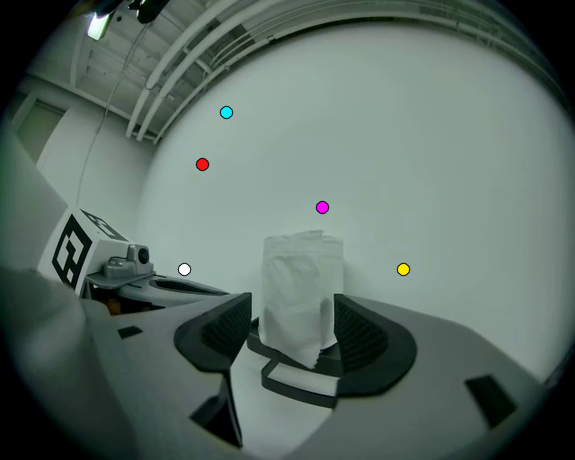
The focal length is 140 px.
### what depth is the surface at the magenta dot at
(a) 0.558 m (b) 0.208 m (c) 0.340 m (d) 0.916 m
(b) 0.208 m

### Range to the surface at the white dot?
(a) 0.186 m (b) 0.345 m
(b) 0.345 m

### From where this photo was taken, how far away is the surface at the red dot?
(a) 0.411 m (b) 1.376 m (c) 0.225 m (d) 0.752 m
(a) 0.411 m

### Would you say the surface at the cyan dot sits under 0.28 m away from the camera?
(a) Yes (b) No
(b) No

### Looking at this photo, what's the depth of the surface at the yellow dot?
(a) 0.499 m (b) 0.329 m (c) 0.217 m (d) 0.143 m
(d) 0.143 m

